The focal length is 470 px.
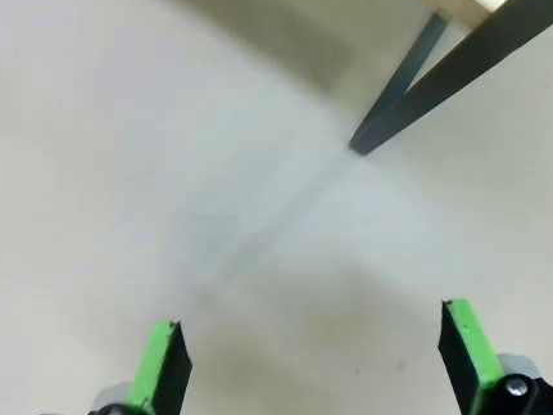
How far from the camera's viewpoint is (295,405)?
246mm

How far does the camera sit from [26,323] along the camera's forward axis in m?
0.249

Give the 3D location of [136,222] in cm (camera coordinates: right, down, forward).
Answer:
(-7.8, 0.9, 25.4)

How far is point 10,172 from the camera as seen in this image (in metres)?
0.260

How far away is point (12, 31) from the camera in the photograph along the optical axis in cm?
26.9

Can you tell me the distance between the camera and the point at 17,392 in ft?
0.802

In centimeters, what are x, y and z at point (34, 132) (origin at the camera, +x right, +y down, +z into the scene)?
(-15.1, -4.5, 26.2)

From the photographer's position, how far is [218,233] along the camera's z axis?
251 mm

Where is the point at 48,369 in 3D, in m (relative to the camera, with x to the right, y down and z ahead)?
(-0.136, 0.097, 0.246)

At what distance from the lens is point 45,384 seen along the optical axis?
0.245 meters

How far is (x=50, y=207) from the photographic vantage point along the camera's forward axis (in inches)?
10.11

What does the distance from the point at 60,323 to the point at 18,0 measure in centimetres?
21.9

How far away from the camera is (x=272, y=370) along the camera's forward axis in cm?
24.8

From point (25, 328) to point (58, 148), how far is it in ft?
0.362
